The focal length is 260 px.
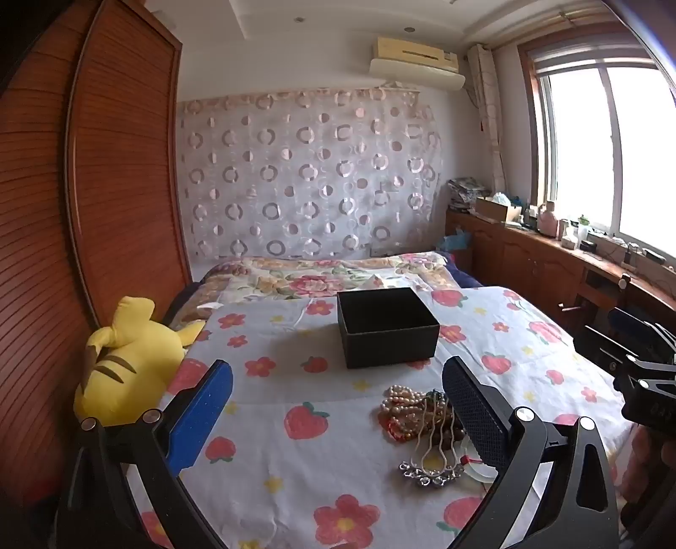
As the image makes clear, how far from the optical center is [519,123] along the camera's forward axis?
56.97 inches

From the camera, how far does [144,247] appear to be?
2.745 feet

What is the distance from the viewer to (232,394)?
290 millimetres

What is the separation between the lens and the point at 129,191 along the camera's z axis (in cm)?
69.4

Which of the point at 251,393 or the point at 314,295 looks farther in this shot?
the point at 314,295

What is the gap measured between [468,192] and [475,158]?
46.8 centimetres

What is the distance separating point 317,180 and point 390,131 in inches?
30.33

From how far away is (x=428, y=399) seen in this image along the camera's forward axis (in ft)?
0.871

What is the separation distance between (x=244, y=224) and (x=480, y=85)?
248.6 cm

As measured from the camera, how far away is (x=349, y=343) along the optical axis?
0.318 metres

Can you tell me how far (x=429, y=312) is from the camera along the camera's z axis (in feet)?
1.171

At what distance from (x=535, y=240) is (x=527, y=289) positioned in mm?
315

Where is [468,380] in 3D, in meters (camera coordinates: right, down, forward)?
(0.048, 0.034, 0.083)

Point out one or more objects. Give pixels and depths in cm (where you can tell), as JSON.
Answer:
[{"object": "flowery quilt", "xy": [317, 279], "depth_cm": 133.6}, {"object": "sheet", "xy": [296, 388], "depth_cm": 30.6}, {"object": "yellow plush toy", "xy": [126, 359], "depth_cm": 45.1}, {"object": "wardrobe", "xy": [105, 168]}, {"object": "window", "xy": [612, 148]}, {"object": "box", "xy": [387, 327]}]

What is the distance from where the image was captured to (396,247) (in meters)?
2.320

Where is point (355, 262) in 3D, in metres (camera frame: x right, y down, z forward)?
(0.107, -0.145, 1.540)

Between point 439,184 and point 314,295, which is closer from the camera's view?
point 314,295

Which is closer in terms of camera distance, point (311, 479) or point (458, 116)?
point (311, 479)
